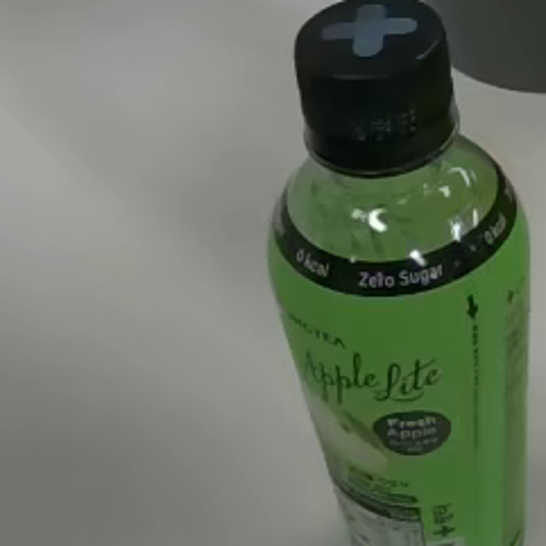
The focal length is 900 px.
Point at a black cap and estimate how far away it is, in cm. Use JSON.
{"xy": [365, 84], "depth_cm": 16.4}
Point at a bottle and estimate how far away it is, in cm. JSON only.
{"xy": [399, 282], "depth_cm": 18.8}
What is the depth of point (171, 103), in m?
0.522
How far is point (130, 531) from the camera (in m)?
0.349
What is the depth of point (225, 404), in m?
0.384
